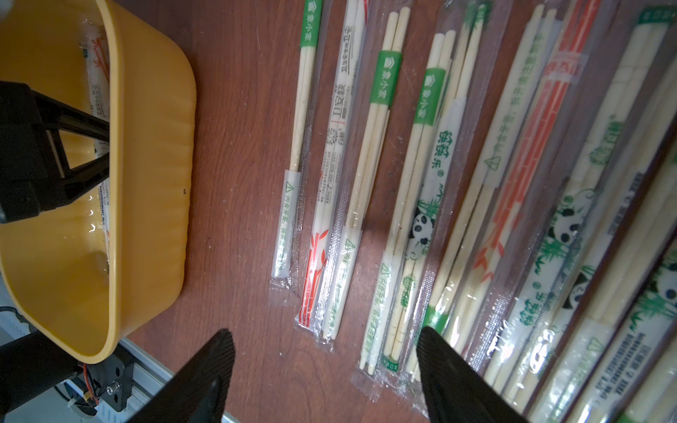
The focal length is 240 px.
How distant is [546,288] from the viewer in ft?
0.39

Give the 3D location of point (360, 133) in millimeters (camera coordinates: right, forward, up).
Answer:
(19, 145, 43)

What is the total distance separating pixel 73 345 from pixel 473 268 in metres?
0.28

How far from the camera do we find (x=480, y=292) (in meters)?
0.13

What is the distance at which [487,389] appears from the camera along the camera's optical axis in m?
0.07

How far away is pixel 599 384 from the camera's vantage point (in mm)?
117

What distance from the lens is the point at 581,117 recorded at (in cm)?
10.9

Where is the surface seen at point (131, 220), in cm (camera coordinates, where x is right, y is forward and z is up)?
(-12.8, 15.4, -0.7)

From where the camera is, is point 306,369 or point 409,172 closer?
point 409,172

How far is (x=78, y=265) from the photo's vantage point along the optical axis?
0.24 m

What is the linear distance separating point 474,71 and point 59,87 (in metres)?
0.34

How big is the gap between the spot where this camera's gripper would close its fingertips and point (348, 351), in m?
0.09

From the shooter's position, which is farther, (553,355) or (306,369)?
(306,369)

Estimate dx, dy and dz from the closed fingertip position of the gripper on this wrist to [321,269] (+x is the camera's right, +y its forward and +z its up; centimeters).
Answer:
(-0.7, 6.9, 1.2)

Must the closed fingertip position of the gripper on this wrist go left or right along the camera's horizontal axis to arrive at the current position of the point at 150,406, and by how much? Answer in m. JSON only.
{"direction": "left", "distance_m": 0.045}

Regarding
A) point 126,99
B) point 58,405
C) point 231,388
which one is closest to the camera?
point 126,99

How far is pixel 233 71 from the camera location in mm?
170

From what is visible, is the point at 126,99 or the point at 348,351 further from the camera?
the point at 348,351

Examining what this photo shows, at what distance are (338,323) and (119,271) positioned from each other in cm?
14.6

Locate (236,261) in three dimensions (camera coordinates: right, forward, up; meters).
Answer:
(-0.076, 0.194, -0.039)

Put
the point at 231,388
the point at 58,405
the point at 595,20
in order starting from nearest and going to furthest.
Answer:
the point at 595,20 < the point at 231,388 < the point at 58,405

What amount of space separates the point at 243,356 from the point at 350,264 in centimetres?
13.2

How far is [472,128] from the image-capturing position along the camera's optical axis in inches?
4.87

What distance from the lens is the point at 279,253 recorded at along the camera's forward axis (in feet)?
0.55

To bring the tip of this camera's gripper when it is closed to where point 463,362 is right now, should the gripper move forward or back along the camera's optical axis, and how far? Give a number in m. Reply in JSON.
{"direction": "back", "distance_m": 0.017}

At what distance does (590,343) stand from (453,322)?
0.06 m

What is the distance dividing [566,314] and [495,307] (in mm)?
29
